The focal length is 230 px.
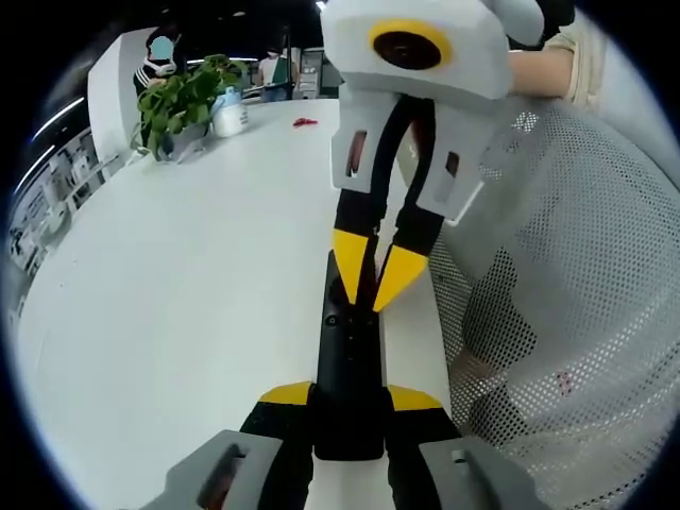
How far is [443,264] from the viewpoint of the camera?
20.2cm

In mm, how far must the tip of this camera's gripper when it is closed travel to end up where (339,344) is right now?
11

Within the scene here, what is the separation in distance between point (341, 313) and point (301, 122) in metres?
0.602

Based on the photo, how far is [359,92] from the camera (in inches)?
3.41

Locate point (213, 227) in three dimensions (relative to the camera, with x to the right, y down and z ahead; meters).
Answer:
(-0.157, -0.052, 0.214)

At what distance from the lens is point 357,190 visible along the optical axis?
10.9 centimetres

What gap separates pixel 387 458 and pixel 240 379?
0.103 metres

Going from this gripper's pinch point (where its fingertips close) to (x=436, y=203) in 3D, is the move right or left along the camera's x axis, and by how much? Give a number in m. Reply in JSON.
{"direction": "right", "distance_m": 0.043}

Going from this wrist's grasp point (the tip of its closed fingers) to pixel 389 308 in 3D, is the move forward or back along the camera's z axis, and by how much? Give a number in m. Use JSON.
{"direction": "forward", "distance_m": 0.040}

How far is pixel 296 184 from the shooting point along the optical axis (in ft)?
0.914

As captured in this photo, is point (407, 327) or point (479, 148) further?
point (407, 327)

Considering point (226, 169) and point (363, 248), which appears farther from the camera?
point (226, 169)

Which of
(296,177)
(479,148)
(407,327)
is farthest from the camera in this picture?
(296,177)

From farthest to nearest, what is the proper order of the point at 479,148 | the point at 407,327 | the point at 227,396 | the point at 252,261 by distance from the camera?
the point at 252,261
the point at 407,327
the point at 227,396
the point at 479,148

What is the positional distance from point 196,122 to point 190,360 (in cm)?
55.6

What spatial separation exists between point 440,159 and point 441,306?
0.128 m

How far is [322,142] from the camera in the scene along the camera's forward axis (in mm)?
408

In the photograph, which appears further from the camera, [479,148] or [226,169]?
[226,169]

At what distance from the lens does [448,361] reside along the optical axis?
0.152 m

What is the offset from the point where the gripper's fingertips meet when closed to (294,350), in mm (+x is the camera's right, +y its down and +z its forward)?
(-35, -1, 14)

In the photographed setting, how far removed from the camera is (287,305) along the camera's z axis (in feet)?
0.526

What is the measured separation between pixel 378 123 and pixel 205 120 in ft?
1.855

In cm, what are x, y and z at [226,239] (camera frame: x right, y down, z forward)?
(-12.8, -3.6, 20.2)

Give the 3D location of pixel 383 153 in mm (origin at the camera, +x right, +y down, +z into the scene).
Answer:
(16, -61, 102)

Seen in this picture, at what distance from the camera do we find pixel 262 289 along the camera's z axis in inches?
6.59

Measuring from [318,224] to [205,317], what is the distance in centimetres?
13.9

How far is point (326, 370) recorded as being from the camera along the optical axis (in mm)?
119
